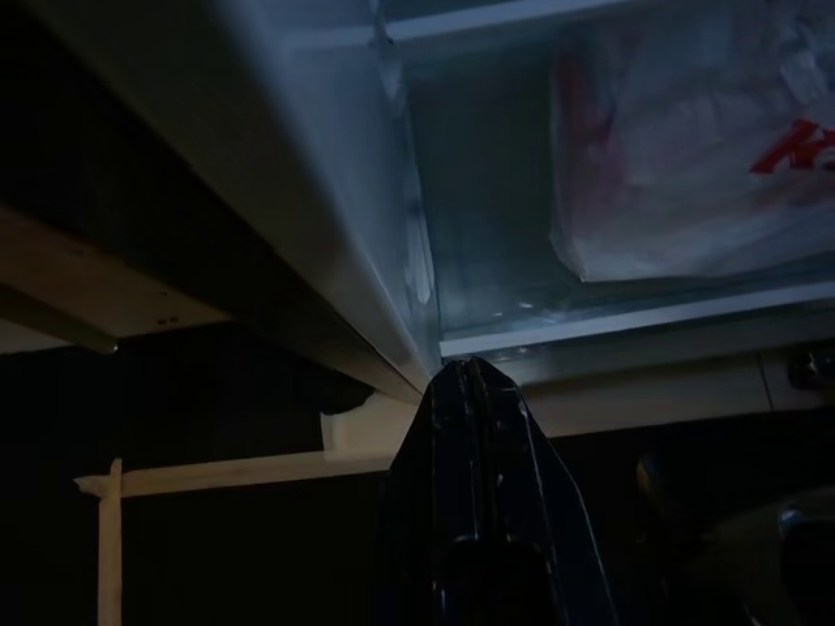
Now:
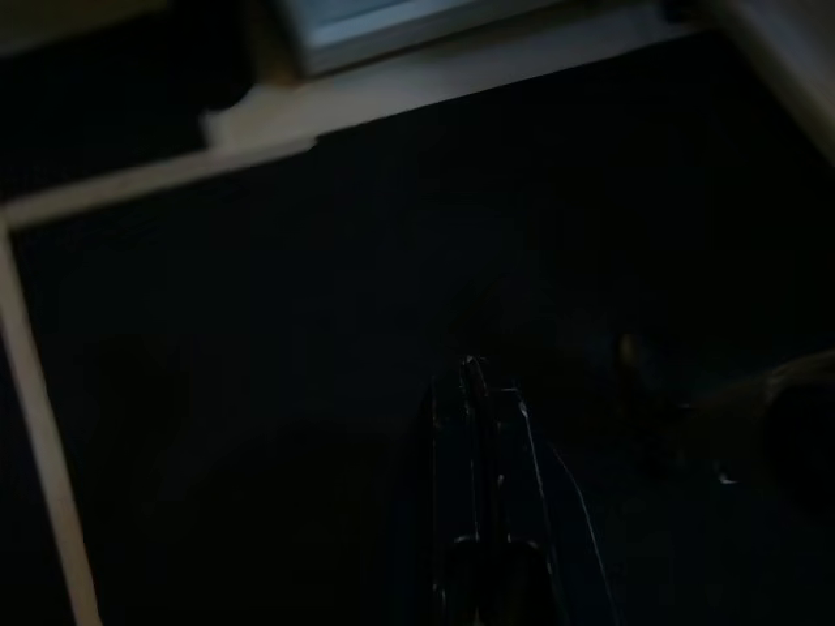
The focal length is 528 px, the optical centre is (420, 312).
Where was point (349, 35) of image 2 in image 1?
hidden
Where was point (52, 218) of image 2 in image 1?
[168, 494]
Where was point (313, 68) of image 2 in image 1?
hidden
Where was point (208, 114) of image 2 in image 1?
[323, 418]
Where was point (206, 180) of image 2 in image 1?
[314, 481]
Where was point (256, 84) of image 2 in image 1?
[375, 391]
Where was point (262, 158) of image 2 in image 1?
[370, 468]
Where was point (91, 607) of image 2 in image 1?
out of view
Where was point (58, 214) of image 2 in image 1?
[173, 491]
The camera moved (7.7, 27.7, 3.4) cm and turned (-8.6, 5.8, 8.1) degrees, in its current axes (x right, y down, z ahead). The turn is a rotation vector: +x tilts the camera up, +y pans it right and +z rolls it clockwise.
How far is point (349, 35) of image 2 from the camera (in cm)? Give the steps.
Match in image 1: hidden, so can't triangulate
Estimated depth ≈ 53.4 cm
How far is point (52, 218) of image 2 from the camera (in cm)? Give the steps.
Match in image 1: (168, 494)
Lens distortion: small
Without the rotation = (168, 494) rotated by (8.6, -5.8, -8.1) degrees = (136, 453)
Disparity in y = 453 - 218 = 235 px
Pixels from centre = 453 - 312 = 141 px
Depth = (focal length · move down - pixels from centre · move ahead) / disparity = (528 · 27.7 - 141 · 3.4) / 235 = (14625.6 - 479.4) / 235 = 14146.2 / 235 = 60.2 cm
